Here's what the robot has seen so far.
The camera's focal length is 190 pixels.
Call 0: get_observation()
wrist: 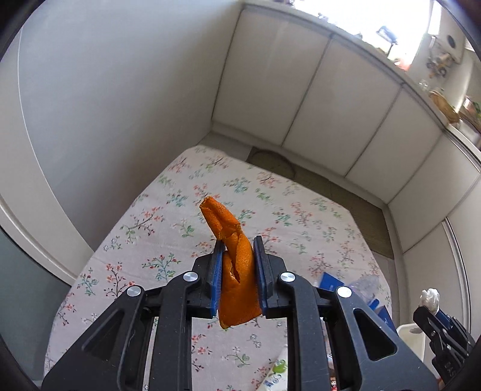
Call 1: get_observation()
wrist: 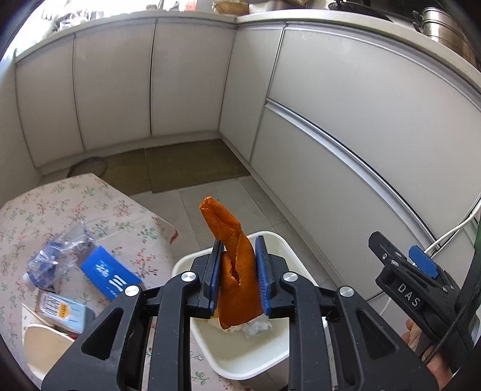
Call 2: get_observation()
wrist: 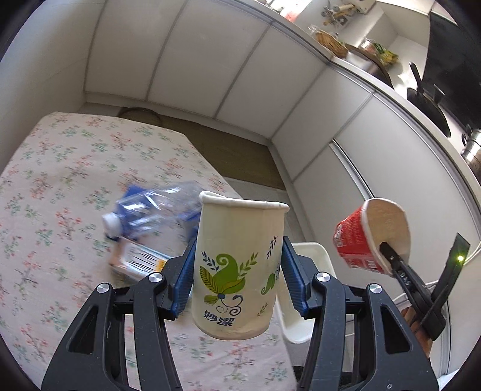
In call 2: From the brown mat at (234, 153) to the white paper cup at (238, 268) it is 950 millimeters.
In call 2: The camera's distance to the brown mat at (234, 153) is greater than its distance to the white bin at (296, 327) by 622 millimeters.
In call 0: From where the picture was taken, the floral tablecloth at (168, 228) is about 276 millimeters away.
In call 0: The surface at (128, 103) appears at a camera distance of 323 millimeters.
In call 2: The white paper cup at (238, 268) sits 85 millimeters from the camera.
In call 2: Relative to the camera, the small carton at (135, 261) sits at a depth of 203 millimeters.
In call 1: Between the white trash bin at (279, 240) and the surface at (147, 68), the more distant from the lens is the surface at (147, 68).
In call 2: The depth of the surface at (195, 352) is 187 millimeters.
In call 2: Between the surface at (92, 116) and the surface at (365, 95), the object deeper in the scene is the surface at (365, 95).
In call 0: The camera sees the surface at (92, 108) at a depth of 229 millimeters.
